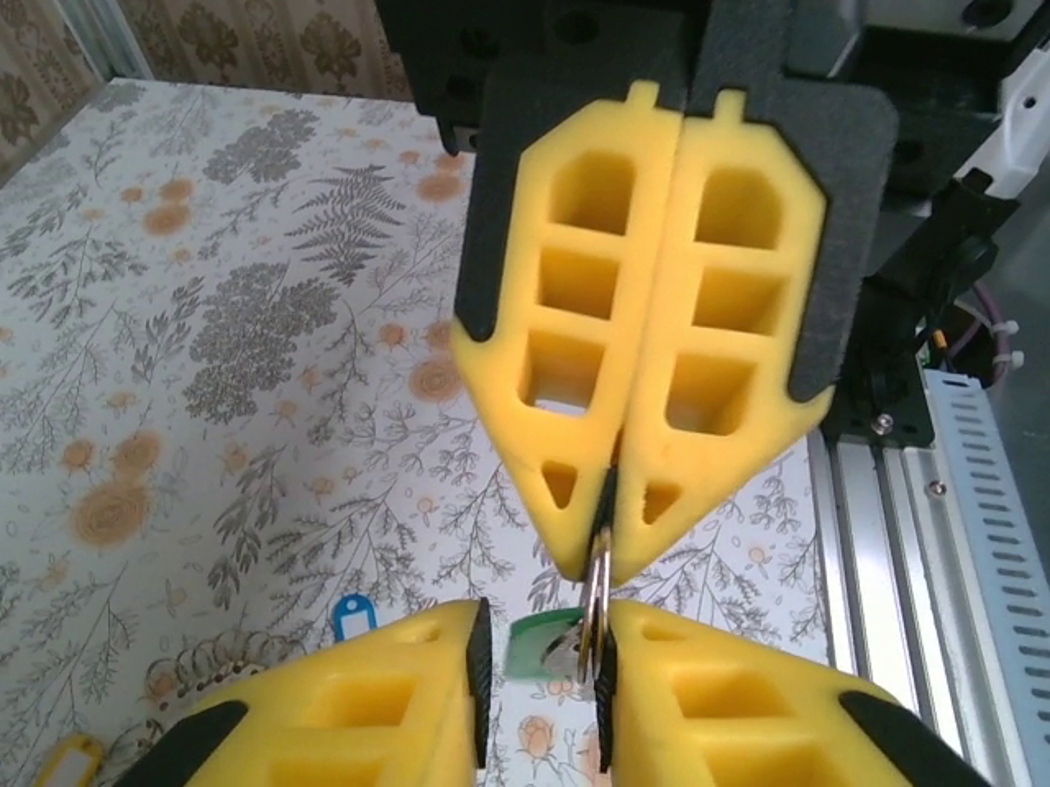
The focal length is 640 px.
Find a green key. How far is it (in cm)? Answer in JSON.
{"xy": [545, 643], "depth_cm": 9.4}
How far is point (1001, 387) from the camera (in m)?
0.449
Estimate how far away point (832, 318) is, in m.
0.080
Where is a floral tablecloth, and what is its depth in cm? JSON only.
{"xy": [246, 328], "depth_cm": 48.0}
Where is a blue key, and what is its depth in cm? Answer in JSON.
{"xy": [351, 618], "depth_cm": 35.4}
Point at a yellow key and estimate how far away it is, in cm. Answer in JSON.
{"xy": [66, 763], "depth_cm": 31.3}
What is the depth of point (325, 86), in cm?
72.5
